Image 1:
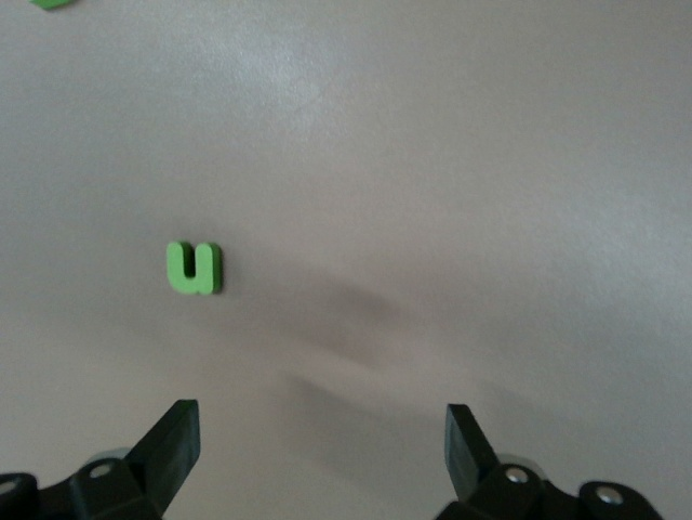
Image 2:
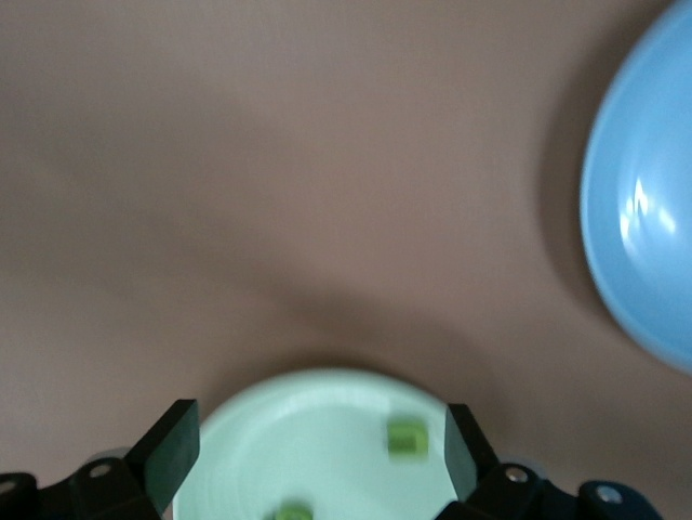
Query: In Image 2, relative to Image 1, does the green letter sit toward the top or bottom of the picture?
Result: bottom
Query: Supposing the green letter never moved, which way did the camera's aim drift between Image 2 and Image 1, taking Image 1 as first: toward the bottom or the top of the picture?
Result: the top
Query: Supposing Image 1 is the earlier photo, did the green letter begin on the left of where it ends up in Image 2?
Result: yes
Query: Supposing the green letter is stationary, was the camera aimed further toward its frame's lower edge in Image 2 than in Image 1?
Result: no
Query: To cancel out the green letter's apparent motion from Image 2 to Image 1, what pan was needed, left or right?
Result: left
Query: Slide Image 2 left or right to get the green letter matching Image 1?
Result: left
